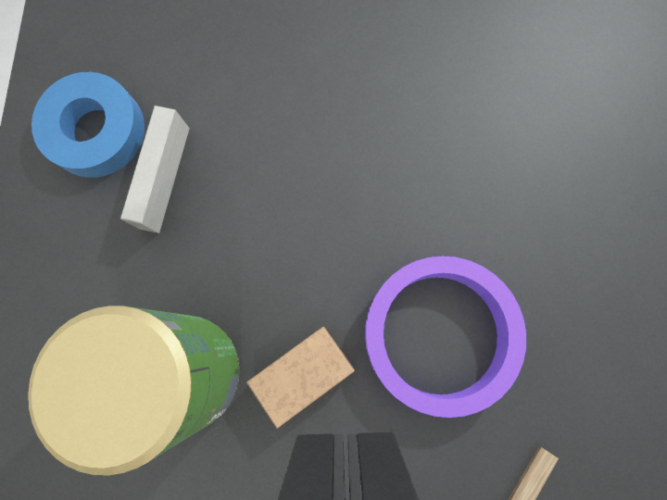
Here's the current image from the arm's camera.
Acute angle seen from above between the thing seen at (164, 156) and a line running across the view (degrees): 77
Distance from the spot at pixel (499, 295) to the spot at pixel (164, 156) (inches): 9
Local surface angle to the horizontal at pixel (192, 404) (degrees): 89
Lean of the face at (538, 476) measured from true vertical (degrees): 90
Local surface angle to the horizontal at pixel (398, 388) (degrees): 0
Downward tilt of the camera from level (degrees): 80
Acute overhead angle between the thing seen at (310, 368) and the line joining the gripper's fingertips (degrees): 34
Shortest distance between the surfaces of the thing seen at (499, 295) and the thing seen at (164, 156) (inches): 6
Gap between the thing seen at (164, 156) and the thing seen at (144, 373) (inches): 2
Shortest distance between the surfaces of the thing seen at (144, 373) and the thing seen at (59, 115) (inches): 4
